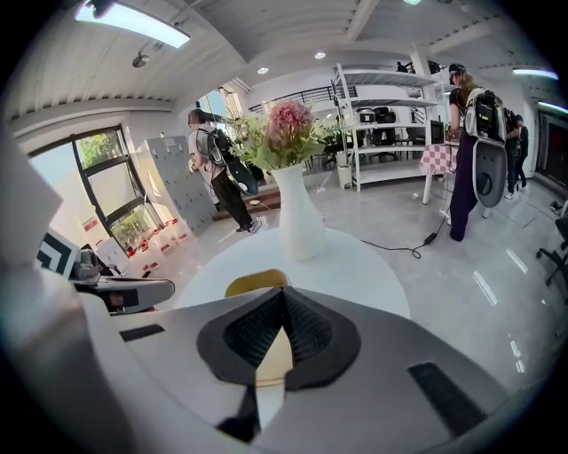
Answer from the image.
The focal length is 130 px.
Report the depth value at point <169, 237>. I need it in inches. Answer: 68.8 inches
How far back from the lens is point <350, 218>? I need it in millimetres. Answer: 1489 millimetres
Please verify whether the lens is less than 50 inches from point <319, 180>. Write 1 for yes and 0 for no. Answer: 0
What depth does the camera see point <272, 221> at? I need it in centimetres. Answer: 192.9 centimetres
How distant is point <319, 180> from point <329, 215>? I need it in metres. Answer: 1.149 metres
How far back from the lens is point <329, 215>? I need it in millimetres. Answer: 1665 millimetres
